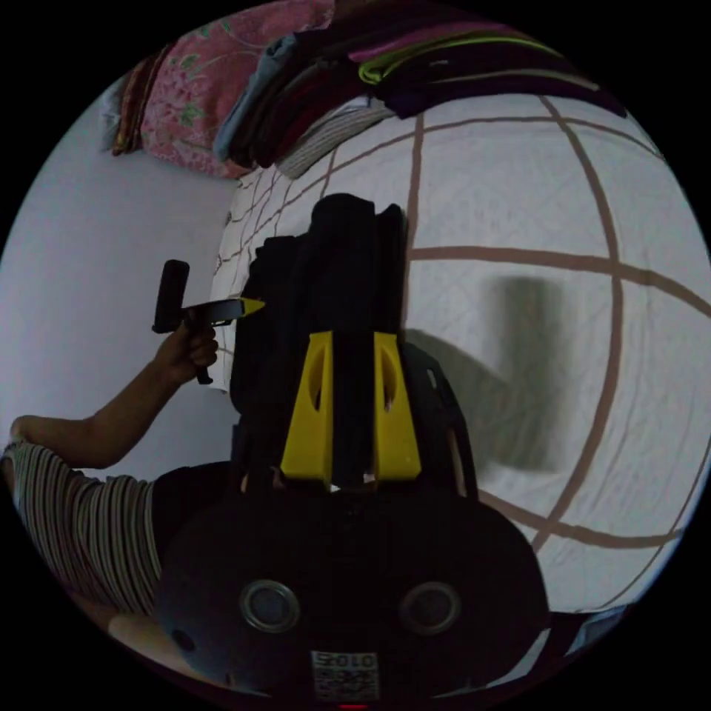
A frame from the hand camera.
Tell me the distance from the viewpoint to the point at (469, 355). ~0.171 m
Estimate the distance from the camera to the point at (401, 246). ~0.209 m
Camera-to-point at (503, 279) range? ~0.144 m
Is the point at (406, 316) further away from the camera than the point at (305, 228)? no
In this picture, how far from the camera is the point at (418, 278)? ~0.202 m
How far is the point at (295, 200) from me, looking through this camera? ~0.402 m
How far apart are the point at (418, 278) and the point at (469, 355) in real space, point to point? ~0.096 m
